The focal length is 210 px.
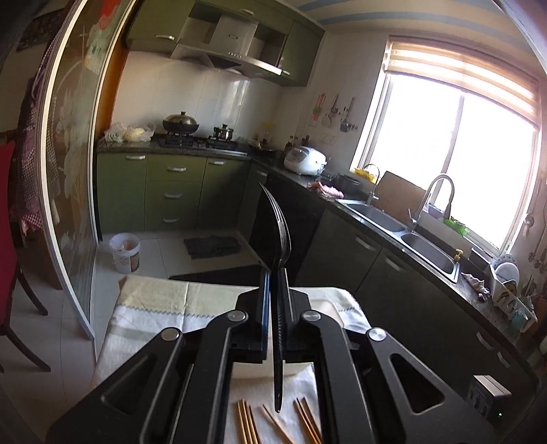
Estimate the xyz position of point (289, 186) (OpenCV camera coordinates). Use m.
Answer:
(0.117, -0.247, 1.359)

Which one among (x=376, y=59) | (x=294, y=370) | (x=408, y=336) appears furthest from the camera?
(x=376, y=59)

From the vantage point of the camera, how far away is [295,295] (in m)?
0.101

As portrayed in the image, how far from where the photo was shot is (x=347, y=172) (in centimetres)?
162.4

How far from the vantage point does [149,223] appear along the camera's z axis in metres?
1.512

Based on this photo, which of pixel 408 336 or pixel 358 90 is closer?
pixel 408 336

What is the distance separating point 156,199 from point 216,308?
53.27 inches

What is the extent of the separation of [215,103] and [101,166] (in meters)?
1.231

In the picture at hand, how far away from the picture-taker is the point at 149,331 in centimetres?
29.9

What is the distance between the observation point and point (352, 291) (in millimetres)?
1003

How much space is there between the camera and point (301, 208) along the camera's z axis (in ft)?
4.233

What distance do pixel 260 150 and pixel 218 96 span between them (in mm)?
740

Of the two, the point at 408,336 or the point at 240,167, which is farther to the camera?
the point at 240,167

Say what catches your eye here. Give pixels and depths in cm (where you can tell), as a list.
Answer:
- rice cooker (306, 161): 149.3 cm
- bucket (125, 253): 112.0 cm
- black plastic fork (282, 231)
- wok (181, 125): 140.8 cm
- double sink (427, 253)

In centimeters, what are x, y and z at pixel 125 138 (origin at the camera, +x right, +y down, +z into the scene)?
(-112.3, -66.0, 123.1)

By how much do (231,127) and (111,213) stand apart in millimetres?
1431

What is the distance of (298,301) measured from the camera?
96 millimetres

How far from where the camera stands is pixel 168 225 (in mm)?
1624
